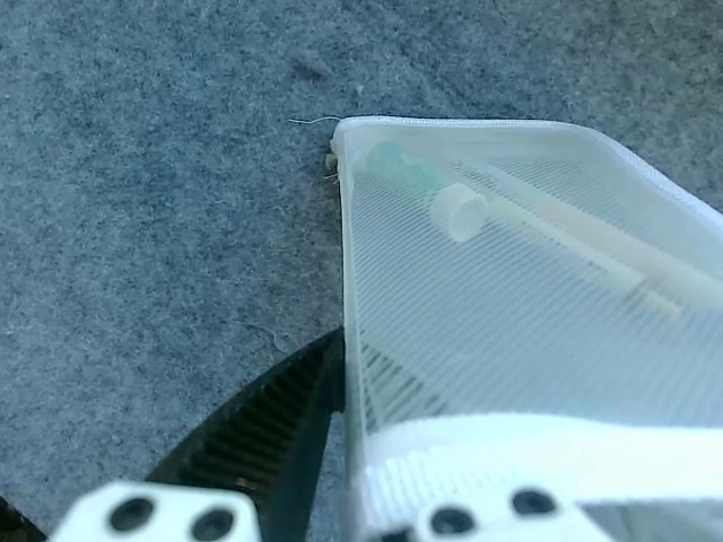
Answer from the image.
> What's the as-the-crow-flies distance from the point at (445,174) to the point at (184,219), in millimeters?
130
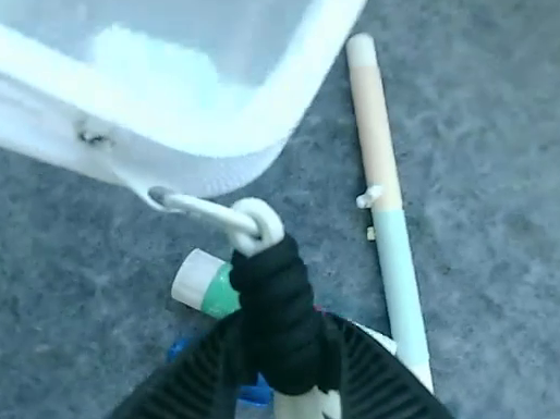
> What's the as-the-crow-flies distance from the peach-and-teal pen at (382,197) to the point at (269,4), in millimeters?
90
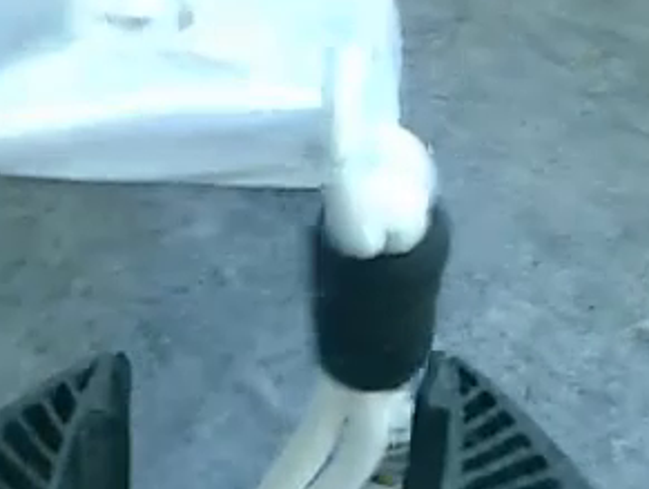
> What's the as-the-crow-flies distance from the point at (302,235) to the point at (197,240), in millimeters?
30
